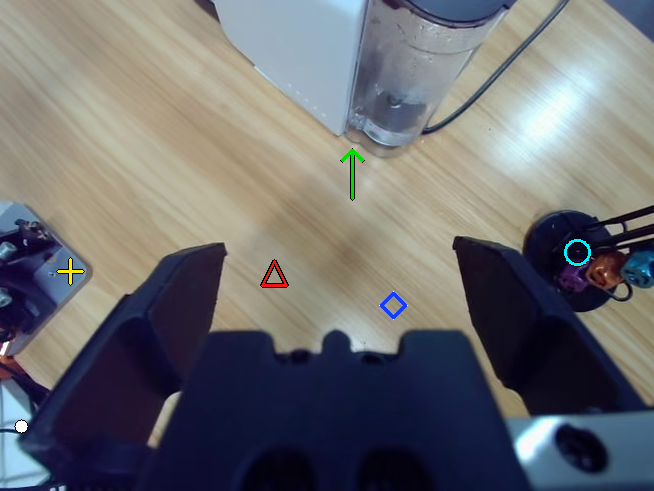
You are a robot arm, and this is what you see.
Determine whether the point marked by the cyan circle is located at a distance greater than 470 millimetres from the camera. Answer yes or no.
No
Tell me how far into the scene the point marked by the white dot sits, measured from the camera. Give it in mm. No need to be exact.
261 millimetres
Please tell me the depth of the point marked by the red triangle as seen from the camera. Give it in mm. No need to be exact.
305 millimetres
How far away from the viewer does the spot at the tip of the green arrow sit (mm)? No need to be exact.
332 millimetres
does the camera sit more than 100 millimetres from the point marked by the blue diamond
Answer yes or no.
Yes
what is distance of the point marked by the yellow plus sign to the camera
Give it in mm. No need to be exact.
285 millimetres
